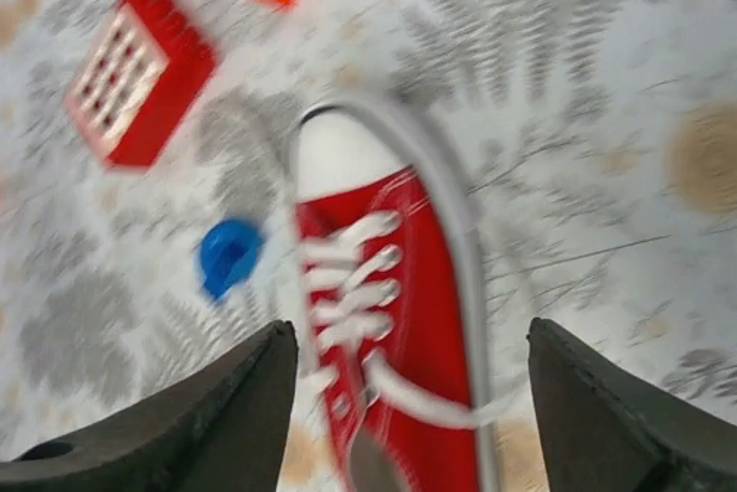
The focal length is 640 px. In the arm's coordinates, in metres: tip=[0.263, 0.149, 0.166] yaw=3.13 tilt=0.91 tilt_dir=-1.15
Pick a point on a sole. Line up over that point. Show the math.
Sole: pixel (414, 138)
Spot straight below the gripper: (584, 271)
Error right in the picture ≈ -0.076 m
Error up in the picture ≈ 0.063 m
Picture right, in the arm's axes = (cos(yaw), sin(yaw)) = (cos(3.13), sin(3.13)) = (-1.000, 0.012)
Picture up, in the arm's axes = (-sin(yaw), cos(yaw)) = (-0.012, -1.000)
Move = error right × picture right + error up × picture up = -0.076 × (-1.000, 0.012) + 0.063 × (-0.012, -1.000) = (0.075, -0.064) m
New position = tip + move = (0.263, 0.149) + (0.075, -0.064) = (0.338, 0.085) m
Length of the move = √(0.075² + (-0.064)²) = 0.099 m
Lined up to begin with (within 0.02 m)? 0.099 ≥ 0.02, so no
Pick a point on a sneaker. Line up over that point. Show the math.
Sneaker: pixel (383, 212)
Spot straight below the gripper: (584, 271)
Error right in the picture ≈ -0.082 m
Error up in the picture ≈ 0.028 m
Picture right, in the arm's axes = (cos(yaw), sin(yaw)) = (cos(3.13), sin(3.13)) = (-1.000, 0.012)
Picture up, in the arm's axes = (-sin(yaw), cos(yaw)) = (-0.012, -1.000)
Move = error right × picture right + error up × picture up = -0.082 × (-1.000, 0.012) + 0.028 × (-0.012, -1.000) = (0.082, -0.029) m
New position = tip + move = (0.263, 0.149) + (0.082, -0.029) = (0.345, 0.120) m
Length of the move = √(0.082² + (-0.029)²) = 0.087 m
Lined up to begin with (within 0.02 m)? 0.087 ≥ 0.02, so no
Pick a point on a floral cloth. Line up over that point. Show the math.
Floral cloth: pixel (721, 87)
Spot straight below the gripper: (584, 271)
Error right in the picture ≈ 0.056 m
Error up in the picture ≈ 0.079 m
Picture right, in the arm's axes = (cos(yaw), sin(yaw)) = (cos(3.13), sin(3.13)) = (-1.000, 0.012)
Picture up, in the arm's axes = (-sin(yaw), cos(yaw)) = (-0.012, -1.000)
Move = error right × picture right + error up × picture up = 0.056 × (-1.000, 0.012) + 0.079 × (-0.012, -1.000) = (-0.057, -0.078) m
New position = tip + move = (0.263, 0.149) + (-0.057, -0.078) = (0.206, 0.071) m
Length of the move = √((-0.057)² + (-0.078)²) = 0.097 m
Lined up to begin with (within 0.02 m)? 0.097 ≥ 0.02, so no
